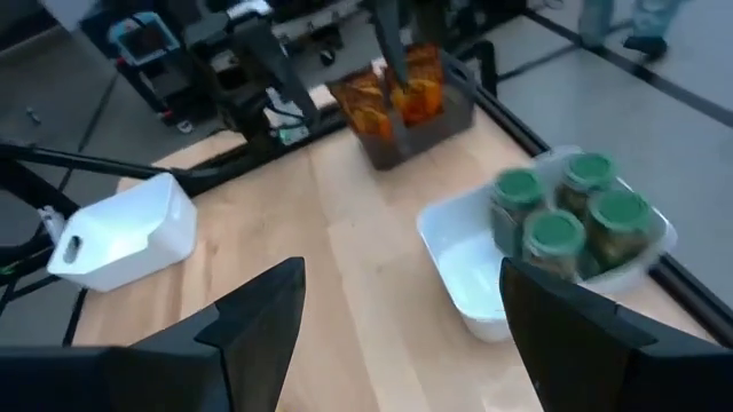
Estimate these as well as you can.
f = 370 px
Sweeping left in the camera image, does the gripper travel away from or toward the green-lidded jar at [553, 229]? away from
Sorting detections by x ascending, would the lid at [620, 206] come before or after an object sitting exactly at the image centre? after
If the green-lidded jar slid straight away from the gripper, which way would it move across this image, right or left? right
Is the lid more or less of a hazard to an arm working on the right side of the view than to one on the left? more
